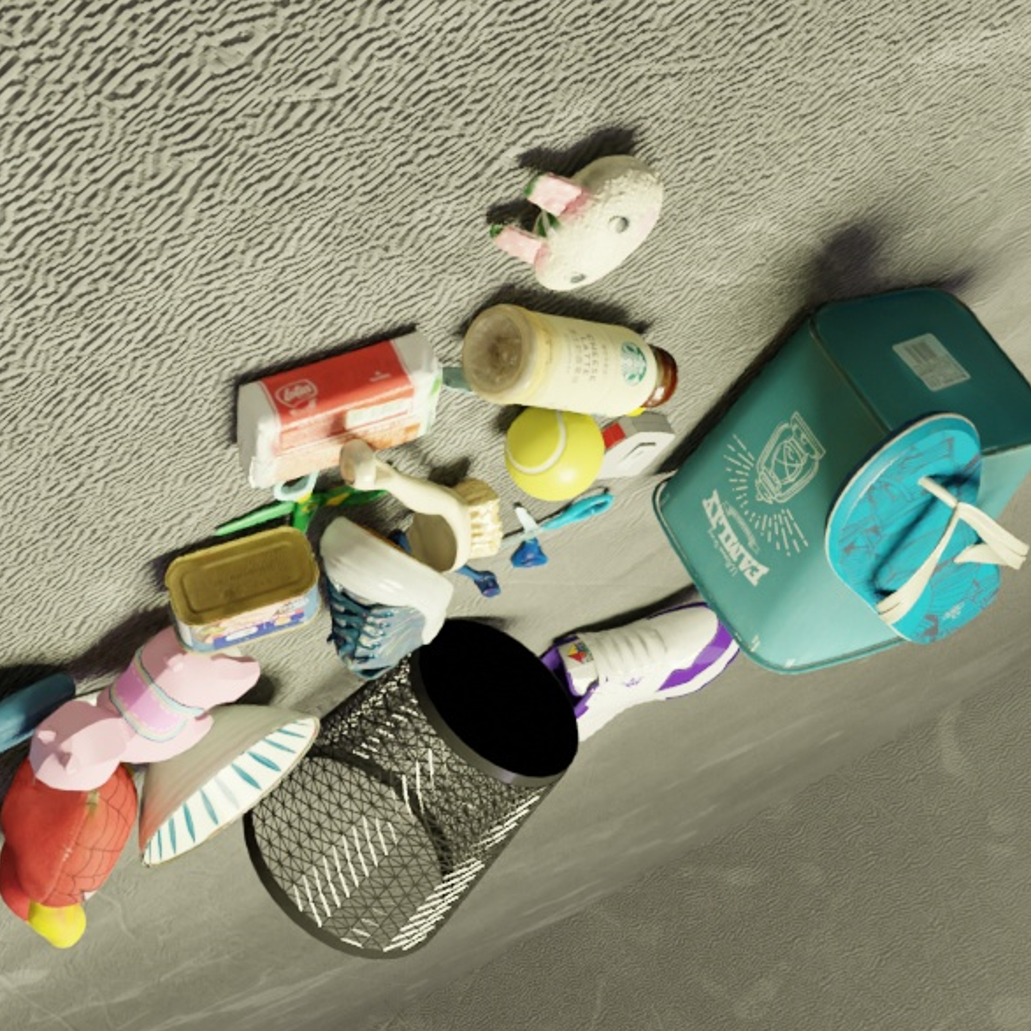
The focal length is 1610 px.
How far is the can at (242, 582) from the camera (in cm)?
105.0
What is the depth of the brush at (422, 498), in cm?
100.5
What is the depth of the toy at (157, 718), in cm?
109.7
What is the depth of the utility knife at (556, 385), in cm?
100.8
